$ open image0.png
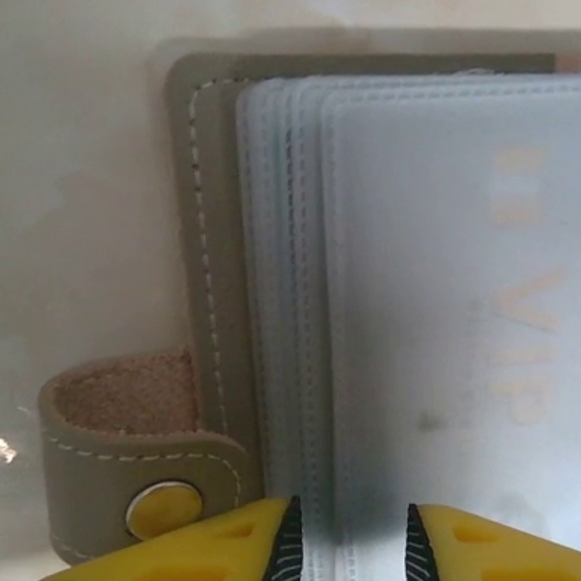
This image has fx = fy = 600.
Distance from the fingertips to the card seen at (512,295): 0.045 m.
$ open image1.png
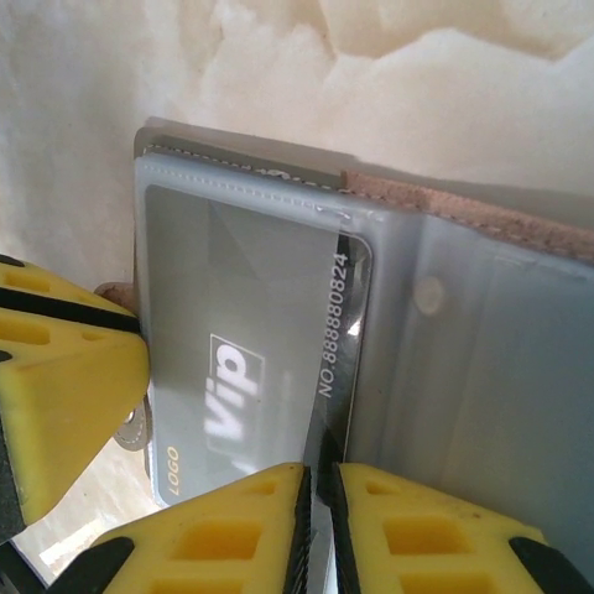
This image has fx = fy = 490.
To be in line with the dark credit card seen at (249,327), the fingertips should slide 0.014 m left.
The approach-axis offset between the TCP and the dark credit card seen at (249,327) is 0.014 m.
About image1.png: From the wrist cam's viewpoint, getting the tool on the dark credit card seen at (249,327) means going up.
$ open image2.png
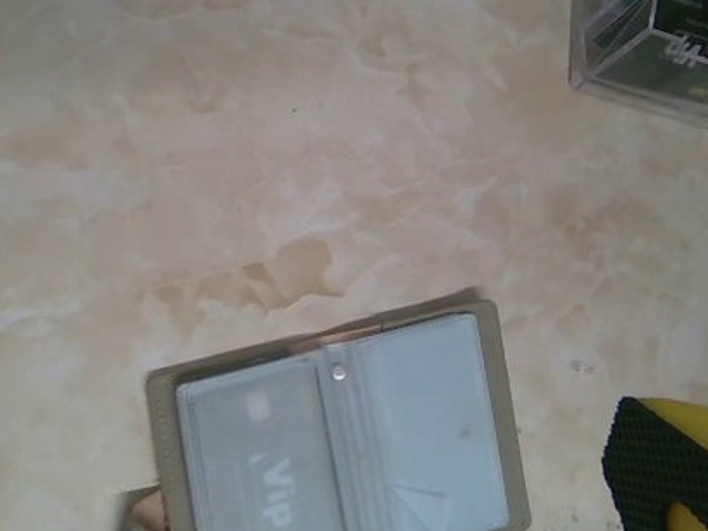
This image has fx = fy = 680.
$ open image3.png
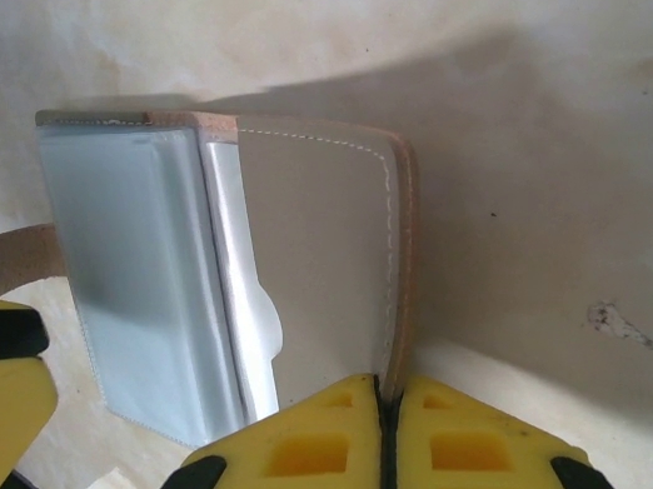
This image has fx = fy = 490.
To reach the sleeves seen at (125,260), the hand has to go left.
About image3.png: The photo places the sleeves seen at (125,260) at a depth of 0.135 m.
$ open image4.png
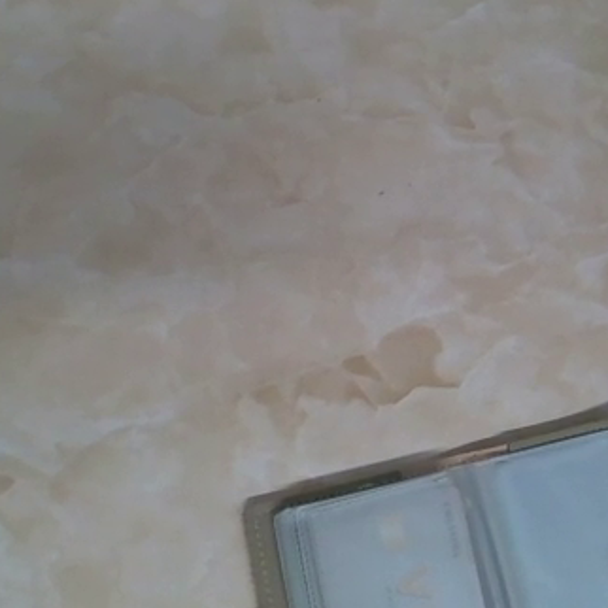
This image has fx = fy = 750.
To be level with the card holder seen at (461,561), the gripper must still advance 0.111 m.
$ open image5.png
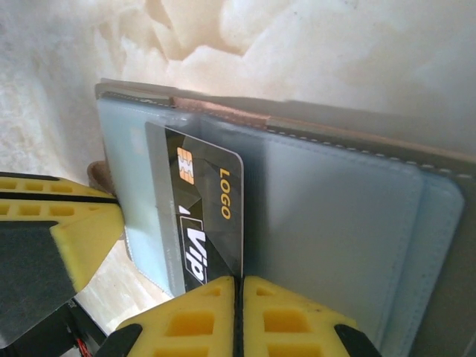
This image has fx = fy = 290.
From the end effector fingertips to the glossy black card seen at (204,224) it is 0.025 m.
